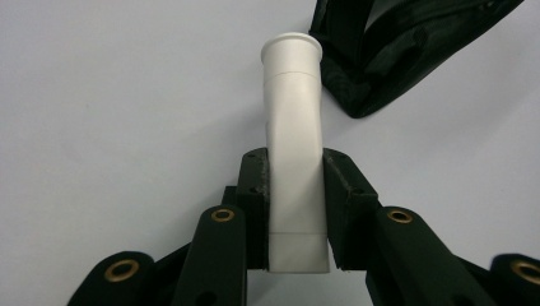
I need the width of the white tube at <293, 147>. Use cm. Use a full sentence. The white tube at <293, 147> is roughly 1.9 cm across.
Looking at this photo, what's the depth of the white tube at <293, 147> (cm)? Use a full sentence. The distance between the lens and the white tube at <293, 147> is 9.8 cm.
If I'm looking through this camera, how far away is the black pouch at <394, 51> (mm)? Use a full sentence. Measured from the camera, the black pouch at <394, 51> is 131 mm away.
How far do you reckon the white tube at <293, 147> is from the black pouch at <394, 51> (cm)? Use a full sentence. distance from the white tube at <293, 147> to the black pouch at <394, 51> is roughly 7.6 cm
